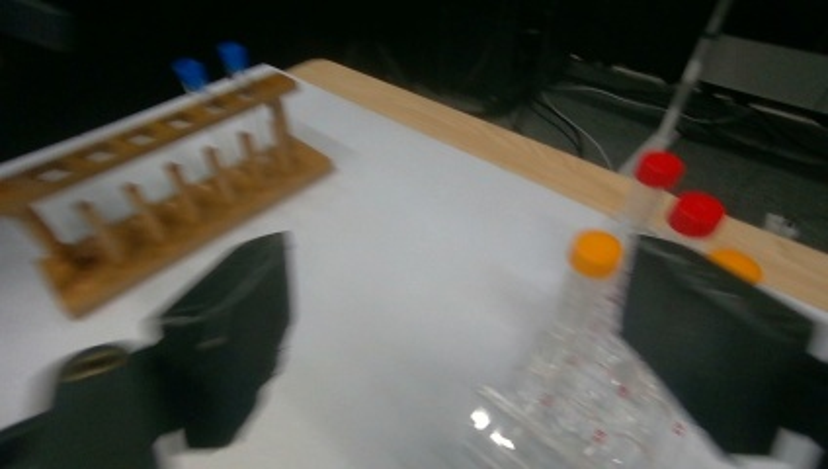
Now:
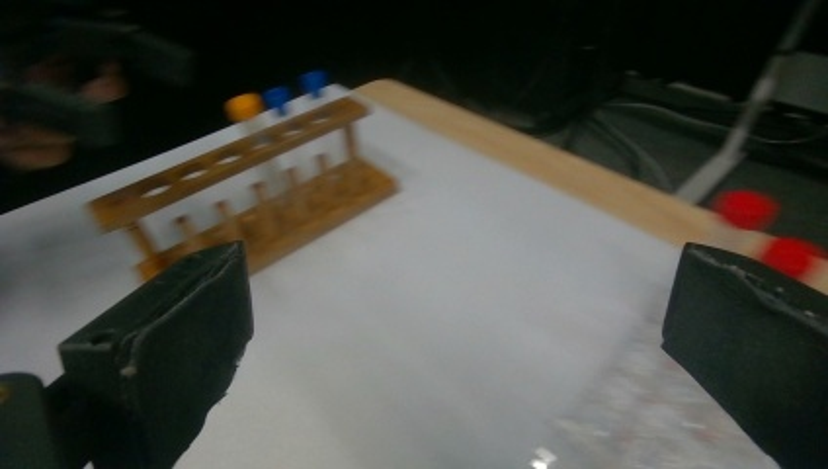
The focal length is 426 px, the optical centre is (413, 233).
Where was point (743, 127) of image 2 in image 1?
[675, 108]
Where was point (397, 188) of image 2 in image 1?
[332, 169]
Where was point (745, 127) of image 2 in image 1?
[677, 108]
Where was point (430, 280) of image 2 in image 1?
[366, 260]
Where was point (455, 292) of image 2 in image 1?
[392, 270]
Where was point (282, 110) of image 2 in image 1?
[199, 86]
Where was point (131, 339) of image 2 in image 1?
on the gripper
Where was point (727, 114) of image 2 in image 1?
[662, 96]
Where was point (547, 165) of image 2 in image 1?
[487, 141]
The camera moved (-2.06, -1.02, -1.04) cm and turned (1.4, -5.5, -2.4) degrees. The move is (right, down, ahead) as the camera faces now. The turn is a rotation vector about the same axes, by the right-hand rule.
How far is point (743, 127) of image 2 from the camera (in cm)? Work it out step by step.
In image 1: (675, 108)
Lens distortion: small
Corrected for the turn = (675, 108) rotated by (-1.4, 5.5, 2.4) degrees = (738, 124)
Parallax in x = 738 - 743 = -5 px, too small to triangulate
Estimated depth ≈ 137.7 cm
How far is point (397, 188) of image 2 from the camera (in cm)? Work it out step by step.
In image 1: (332, 169)
Lens distortion: small
Corrected for the turn = (332, 169) rotated by (-1.4, 5.5, 2.4) degrees = (376, 178)
Parallax in x = 376 - 397 = -21 px
Pixels from centre = 376 - 413 = -37 px
Depth = (focal length * move right - pixels from centre * move ahead) / parallax = (426 * (-2.06) - (-37) * (-1.04)) / (-21) = (-877.56 - 38.48) / (-21) = -916.04 / (-21) = 43.6 cm
